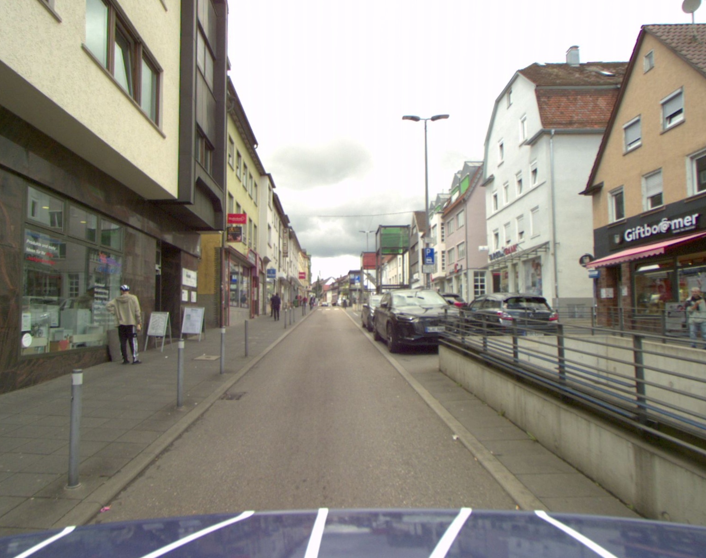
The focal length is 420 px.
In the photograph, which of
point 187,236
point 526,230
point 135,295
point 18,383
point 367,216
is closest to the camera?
point 18,383

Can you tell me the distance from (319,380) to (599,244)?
1717 cm

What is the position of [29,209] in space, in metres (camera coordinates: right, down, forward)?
(-5.85, -1.24, 7.28)

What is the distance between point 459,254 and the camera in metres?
41.7

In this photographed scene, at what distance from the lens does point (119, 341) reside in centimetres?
846

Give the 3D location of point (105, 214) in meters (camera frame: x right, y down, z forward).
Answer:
(-5.24, -1.35, 8.58)

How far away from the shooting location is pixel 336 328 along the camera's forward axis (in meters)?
20.1

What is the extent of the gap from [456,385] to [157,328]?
7.77 m

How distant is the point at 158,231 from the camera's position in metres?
11.4

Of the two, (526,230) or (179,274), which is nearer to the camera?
(179,274)

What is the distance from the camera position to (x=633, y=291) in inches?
709

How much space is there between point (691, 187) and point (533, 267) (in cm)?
1158

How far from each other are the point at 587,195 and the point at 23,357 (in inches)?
871

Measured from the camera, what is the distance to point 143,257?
10605 mm

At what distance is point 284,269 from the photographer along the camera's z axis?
43.4 meters

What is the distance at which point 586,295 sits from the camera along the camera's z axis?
79.0 ft

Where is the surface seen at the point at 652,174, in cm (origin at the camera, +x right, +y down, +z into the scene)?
(1125, -392, 1707)

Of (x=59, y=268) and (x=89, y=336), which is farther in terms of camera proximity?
(x=59, y=268)

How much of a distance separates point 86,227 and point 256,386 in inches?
207

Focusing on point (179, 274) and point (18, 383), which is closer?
point (18, 383)

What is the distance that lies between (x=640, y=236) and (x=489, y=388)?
15.5 metres

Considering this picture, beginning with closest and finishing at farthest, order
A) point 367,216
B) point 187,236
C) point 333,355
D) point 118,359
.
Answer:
point 118,359 < point 333,355 < point 187,236 < point 367,216

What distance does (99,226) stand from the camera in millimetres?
8690
